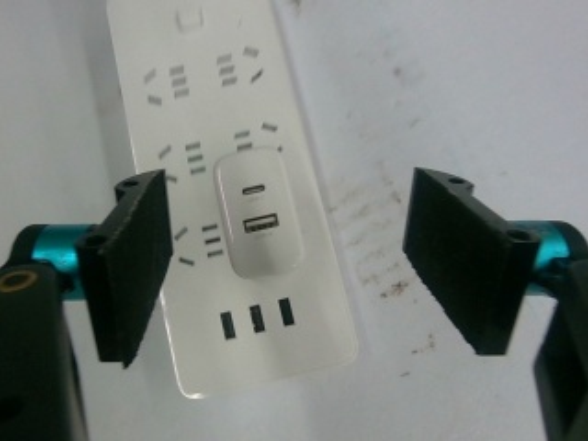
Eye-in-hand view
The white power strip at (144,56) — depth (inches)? It's about 8.0 inches away.
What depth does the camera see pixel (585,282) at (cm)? 7.3 centimetres from the camera.
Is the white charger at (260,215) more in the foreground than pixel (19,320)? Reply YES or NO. NO
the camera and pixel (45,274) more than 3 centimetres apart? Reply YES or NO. YES
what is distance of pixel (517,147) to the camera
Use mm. I'd estimate 237 millimetres.
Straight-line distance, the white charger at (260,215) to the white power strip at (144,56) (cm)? About 10.5 centimetres, straight-line.
